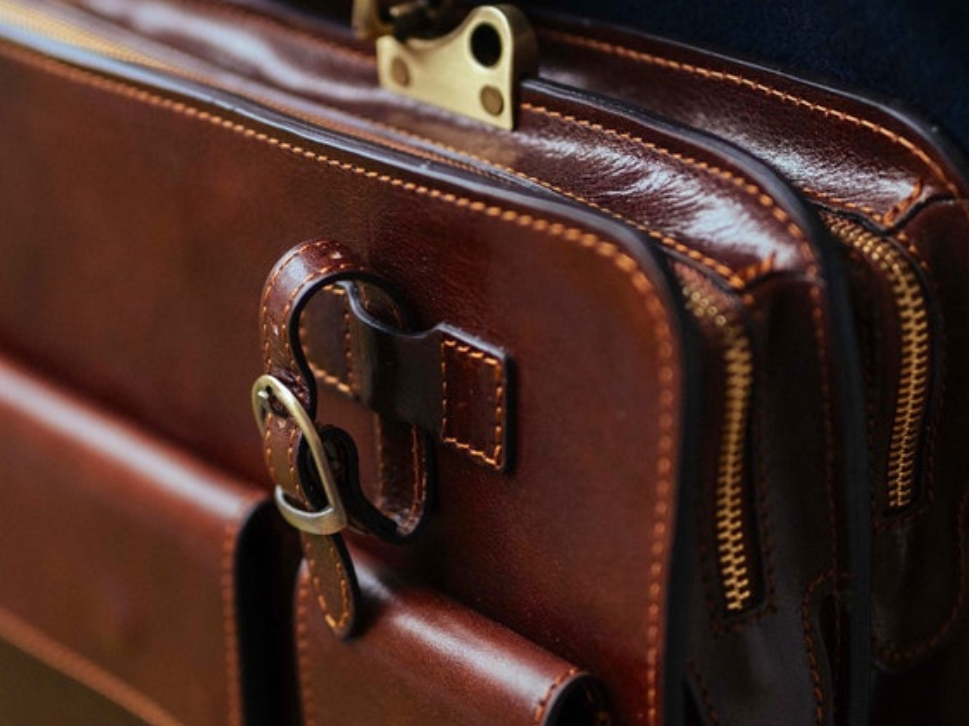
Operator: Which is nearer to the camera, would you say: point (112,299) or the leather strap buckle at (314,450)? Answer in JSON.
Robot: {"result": "leather strap buckle at (314,450)"}
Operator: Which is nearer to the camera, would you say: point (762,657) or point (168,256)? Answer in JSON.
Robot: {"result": "point (762,657)"}
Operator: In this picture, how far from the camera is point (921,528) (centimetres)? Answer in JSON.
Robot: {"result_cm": 65.9}
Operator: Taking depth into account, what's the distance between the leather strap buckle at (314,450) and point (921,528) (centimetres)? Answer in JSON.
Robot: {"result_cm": 12.5}
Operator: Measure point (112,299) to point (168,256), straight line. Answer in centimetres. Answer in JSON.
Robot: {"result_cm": 3.3}
